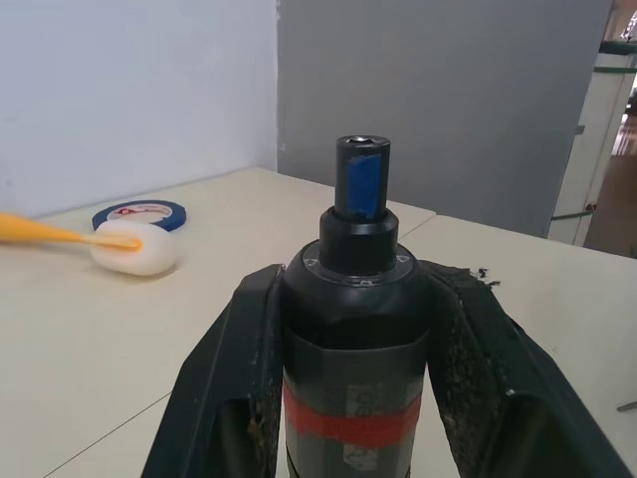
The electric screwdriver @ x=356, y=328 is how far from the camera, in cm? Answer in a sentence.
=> Relative to the camera, the electric screwdriver @ x=356, y=328 sits at a depth of 7.4 centimeters.
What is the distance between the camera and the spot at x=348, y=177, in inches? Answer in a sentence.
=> From the lens, the spot at x=348, y=177 is about 3.0 inches away.
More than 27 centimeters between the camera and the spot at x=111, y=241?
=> yes
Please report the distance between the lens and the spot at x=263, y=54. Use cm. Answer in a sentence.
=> The range from the camera to the spot at x=263, y=54 is 76.7 centimeters.
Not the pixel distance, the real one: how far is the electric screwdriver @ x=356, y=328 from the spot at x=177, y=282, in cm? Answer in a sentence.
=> From the electric screwdriver @ x=356, y=328 to the spot at x=177, y=282 it is 33.0 centimeters.
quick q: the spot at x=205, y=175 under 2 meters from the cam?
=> yes
